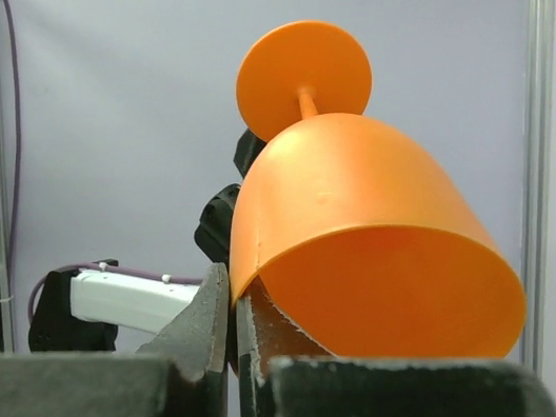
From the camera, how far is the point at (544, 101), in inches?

I'd say 35.4 inches.

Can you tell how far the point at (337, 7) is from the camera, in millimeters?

Depth: 840 millimeters.

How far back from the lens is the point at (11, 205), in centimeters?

About 77.6 centimeters from the camera.

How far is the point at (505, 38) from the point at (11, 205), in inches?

roughly 37.9 inches

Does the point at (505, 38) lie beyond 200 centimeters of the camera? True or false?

false

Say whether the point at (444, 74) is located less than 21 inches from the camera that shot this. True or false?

false

